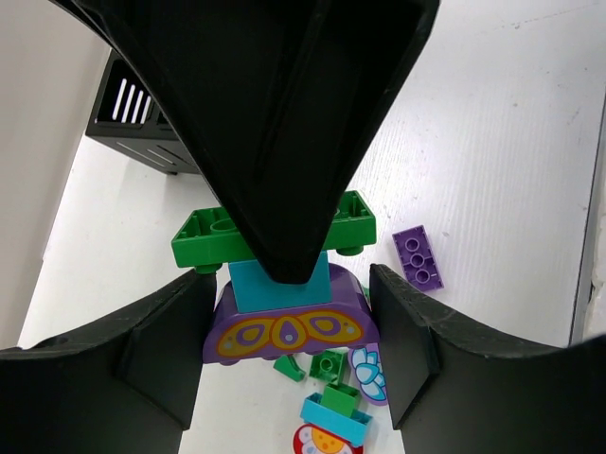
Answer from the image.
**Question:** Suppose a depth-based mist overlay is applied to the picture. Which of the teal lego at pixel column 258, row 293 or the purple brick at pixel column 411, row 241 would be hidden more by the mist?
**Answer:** The purple brick.

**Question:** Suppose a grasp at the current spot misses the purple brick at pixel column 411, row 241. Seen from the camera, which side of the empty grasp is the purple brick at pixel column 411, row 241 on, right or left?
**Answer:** Right.

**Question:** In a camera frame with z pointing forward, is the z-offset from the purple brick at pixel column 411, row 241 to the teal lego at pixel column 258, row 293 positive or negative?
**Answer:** Negative.

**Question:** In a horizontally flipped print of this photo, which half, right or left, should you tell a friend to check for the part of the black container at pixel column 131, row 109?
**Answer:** Right.

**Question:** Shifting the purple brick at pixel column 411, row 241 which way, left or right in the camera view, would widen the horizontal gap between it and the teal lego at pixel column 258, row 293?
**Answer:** Right.

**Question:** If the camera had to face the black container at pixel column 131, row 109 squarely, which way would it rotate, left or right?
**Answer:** Left.

